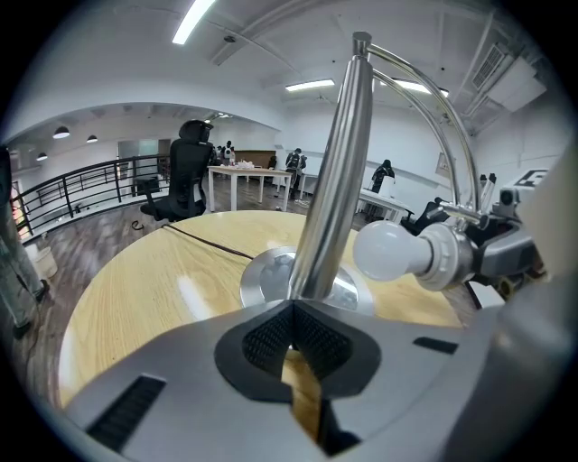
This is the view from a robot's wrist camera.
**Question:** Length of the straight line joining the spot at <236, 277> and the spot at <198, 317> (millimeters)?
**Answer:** 72 millimeters.

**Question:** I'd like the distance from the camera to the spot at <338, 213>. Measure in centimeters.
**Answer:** 9.3 centimeters.

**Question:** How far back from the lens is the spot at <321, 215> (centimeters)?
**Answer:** 9.6 centimeters.

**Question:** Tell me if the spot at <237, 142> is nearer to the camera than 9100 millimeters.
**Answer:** Yes.

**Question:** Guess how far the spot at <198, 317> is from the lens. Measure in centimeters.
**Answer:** 11.7 centimeters.

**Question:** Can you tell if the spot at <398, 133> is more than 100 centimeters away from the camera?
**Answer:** Yes.

